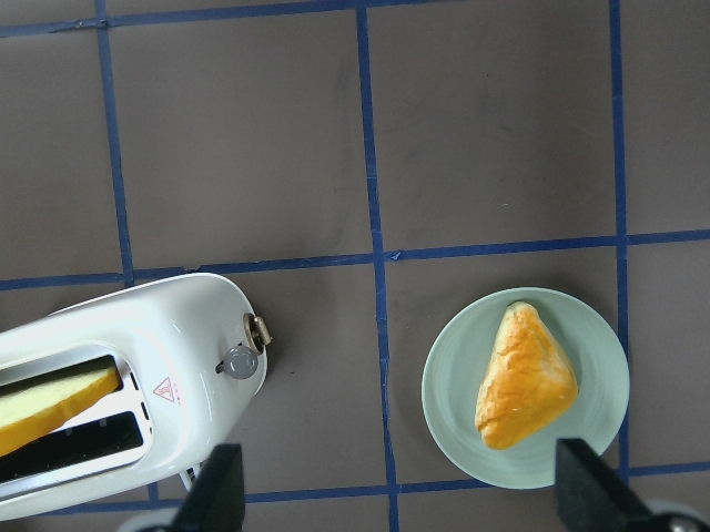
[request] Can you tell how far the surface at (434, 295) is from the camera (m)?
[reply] Depth: 0.507 meters.
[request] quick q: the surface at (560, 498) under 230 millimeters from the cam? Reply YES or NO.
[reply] YES
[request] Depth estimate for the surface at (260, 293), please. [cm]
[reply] Roughly 50.5 centimeters from the viewpoint.
